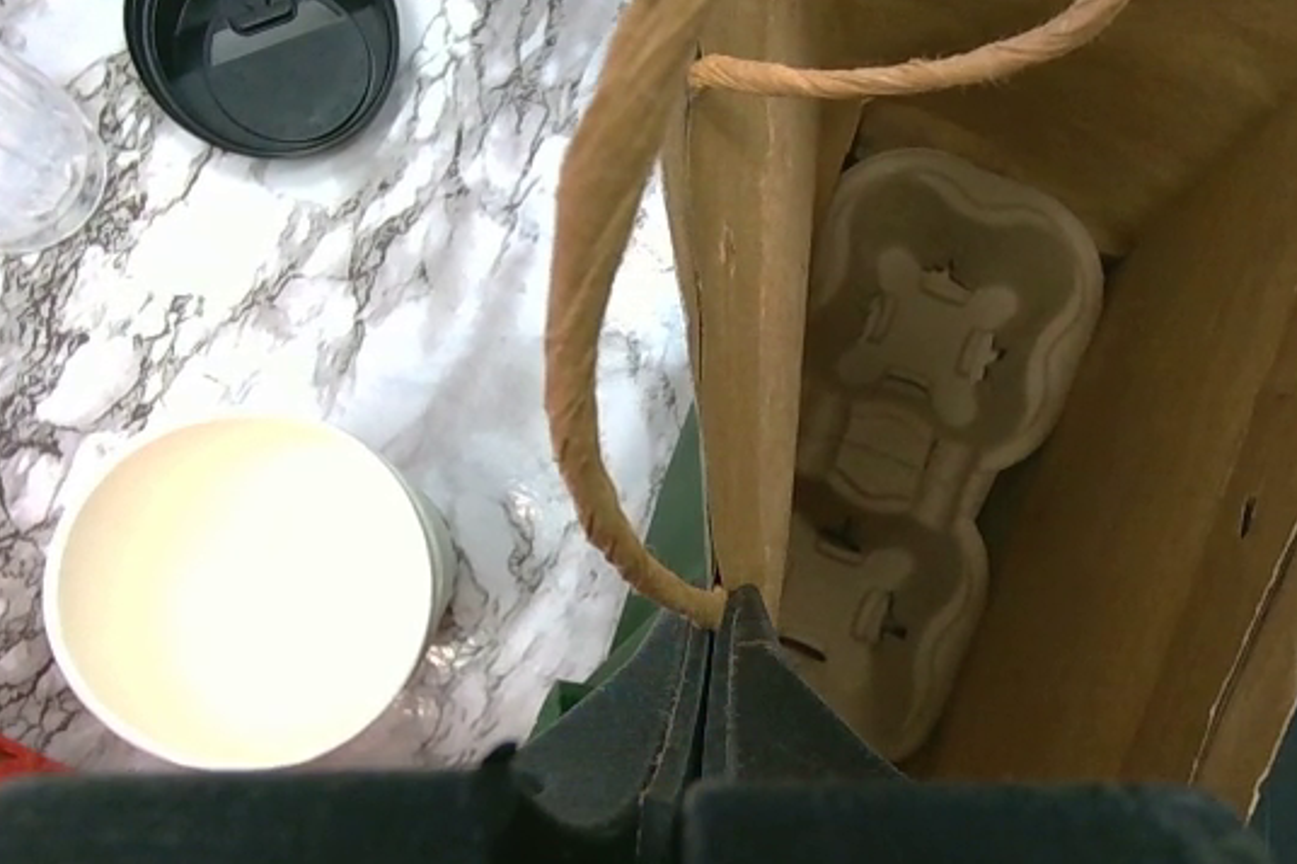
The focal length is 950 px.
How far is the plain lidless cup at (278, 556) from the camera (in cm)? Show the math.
True size ≈ 8.7 cm
Edge pixels: (109, 726), (378, 457)
Size in pixels = √((378 - 109)² + (726 - 457)²) = 380 px
Depth = focal length · true size / size in pixels = 950 · 8.7 / 380 = 21.8 cm
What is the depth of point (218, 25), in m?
0.346
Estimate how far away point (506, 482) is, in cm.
36.0
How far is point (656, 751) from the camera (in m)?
0.082
